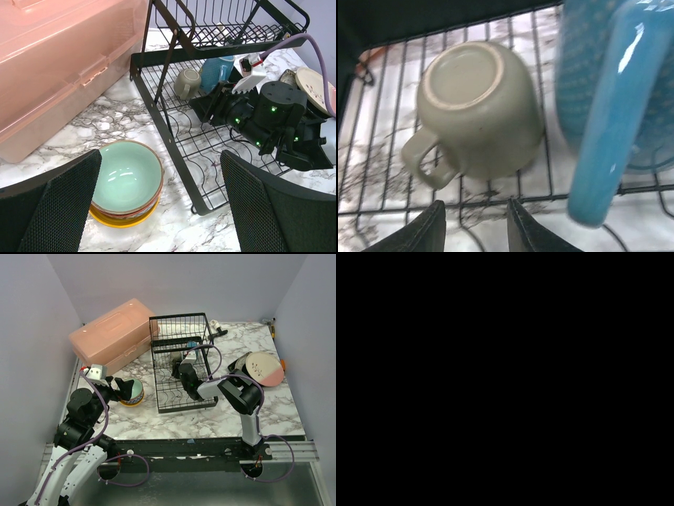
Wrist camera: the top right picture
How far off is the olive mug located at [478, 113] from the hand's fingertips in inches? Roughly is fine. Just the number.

2

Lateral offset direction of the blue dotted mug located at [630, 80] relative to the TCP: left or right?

right

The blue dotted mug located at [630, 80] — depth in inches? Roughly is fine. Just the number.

3

